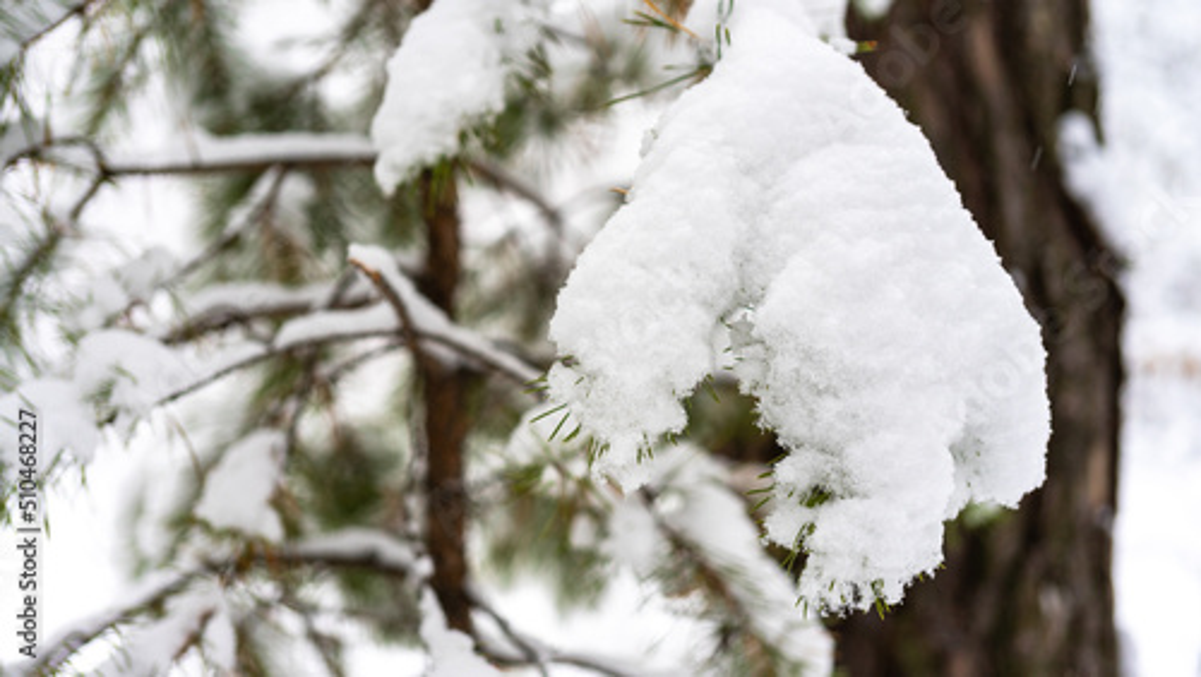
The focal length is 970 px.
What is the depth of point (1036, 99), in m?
1.47
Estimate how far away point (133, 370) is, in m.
0.91
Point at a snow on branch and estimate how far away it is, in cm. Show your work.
Pixel: (433, 318)
Opposite edges: (349, 255), (527, 382)
Apparent span = √((527 − 349)² + (382 − 255)²) = 219 px
Real span ≈ 24.0 cm
Depth = focal length × real span ÷ apparent span = 970 × 24.0 ÷ 219 = 106.3 cm
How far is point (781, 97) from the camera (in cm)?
67.0
